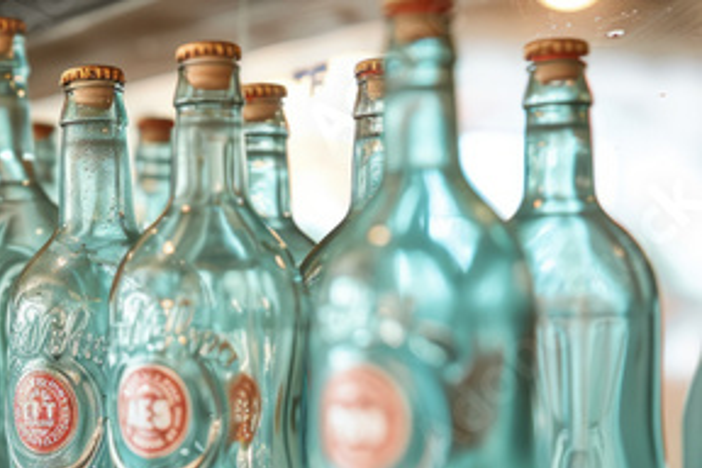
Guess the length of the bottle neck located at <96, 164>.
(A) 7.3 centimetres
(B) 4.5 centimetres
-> (A)
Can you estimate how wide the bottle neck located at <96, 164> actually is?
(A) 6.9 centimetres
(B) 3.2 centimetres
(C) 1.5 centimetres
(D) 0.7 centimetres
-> (B)
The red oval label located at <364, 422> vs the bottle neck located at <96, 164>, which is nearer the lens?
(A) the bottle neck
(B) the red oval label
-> (B)
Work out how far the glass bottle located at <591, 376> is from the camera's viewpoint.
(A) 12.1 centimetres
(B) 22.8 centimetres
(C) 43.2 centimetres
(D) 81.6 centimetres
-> (D)
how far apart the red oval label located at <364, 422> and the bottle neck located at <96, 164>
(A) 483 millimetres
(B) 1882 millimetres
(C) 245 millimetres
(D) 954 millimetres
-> (C)
